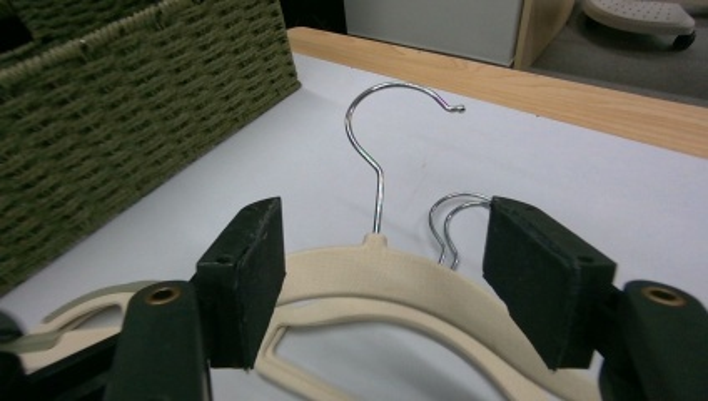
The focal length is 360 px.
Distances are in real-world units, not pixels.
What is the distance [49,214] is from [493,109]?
35.0cm

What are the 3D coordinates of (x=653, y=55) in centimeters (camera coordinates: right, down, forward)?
(113.8, -54.6, 136.5)

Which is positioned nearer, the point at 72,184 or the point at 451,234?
the point at 451,234

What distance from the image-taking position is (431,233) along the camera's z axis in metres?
0.234

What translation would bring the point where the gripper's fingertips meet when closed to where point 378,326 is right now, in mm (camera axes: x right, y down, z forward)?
(5, 62, 85)

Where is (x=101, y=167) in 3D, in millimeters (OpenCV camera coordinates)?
(-188, -24, 269)

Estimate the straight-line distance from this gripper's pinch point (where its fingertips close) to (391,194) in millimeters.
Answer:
152

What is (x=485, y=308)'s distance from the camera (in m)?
0.187

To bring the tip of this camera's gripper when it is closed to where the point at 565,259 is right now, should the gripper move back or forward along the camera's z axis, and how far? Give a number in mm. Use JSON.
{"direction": "back", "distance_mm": 40}

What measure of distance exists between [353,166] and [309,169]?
0.035 metres

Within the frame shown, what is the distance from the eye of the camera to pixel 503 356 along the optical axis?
176mm

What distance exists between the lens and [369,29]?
1.553 m

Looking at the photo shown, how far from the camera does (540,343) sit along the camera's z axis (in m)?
0.080

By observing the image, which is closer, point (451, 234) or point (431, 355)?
point (431, 355)

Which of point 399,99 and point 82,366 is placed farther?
point 399,99

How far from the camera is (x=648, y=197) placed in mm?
226

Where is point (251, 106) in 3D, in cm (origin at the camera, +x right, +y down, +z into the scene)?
(-9.7, -8.9, 34.5)

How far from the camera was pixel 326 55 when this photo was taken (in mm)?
465

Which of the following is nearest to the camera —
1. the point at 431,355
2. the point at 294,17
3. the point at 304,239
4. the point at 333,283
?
the point at 431,355

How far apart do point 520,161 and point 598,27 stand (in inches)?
69.14

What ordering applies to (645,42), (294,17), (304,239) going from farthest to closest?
1. (645,42)
2. (294,17)
3. (304,239)

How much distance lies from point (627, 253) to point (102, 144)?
35.0 centimetres

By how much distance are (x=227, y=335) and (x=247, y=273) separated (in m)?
0.012

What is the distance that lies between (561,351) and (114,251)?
11.50 inches

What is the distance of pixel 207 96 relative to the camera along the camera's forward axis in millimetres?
309

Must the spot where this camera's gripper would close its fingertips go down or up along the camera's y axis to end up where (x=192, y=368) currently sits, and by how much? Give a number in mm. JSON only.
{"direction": "down", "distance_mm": 17}

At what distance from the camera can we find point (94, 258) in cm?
26.4
